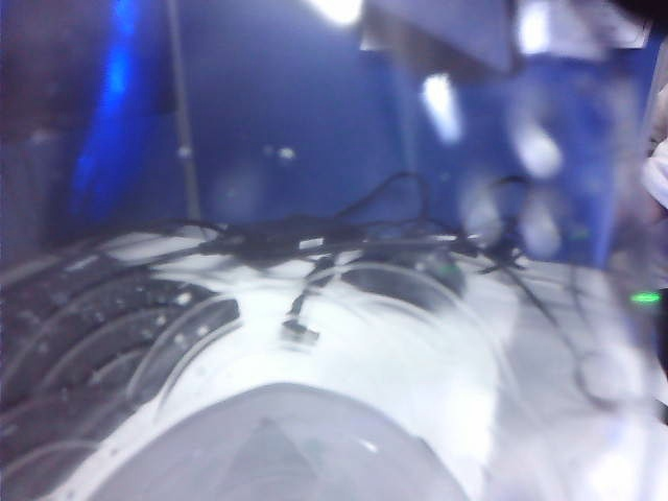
Point <84, 280> is at a depth of 32.1 cm.
In camera coordinates, point <563, 120> has a depth of 53.5 cm.
The camera depth at point <605, 390> is 34.8 cm.
From the viewpoint of this photo, point <639, 402> is 34.1 cm away.
distance from point <563, 120> to point <605, 390> is roughly 31.6 cm
The real-world distance between point <610, 427> and point <84, 280> is approximately 36.7 cm.
The straight-line distance between point <639, 402> and point <575, 463> is 8.9 cm.
Point <575, 463> appears at a camera distance of 29.0 cm.
